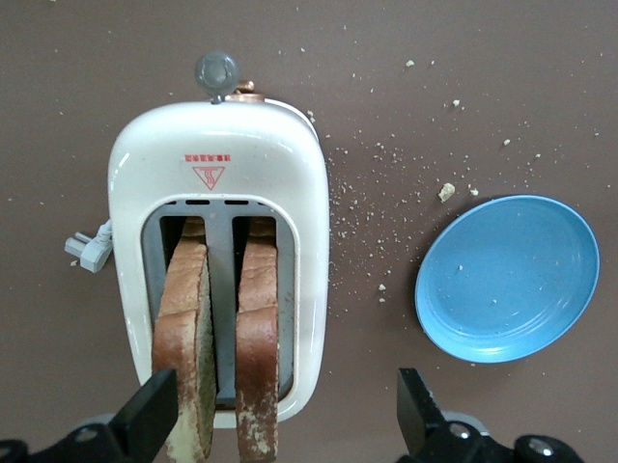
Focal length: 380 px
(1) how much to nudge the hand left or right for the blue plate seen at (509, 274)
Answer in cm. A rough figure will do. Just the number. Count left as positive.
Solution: -23
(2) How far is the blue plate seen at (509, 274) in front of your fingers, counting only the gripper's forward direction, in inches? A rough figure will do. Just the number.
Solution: 10
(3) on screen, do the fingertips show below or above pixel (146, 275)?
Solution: below
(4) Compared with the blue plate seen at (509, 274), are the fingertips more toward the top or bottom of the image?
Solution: bottom
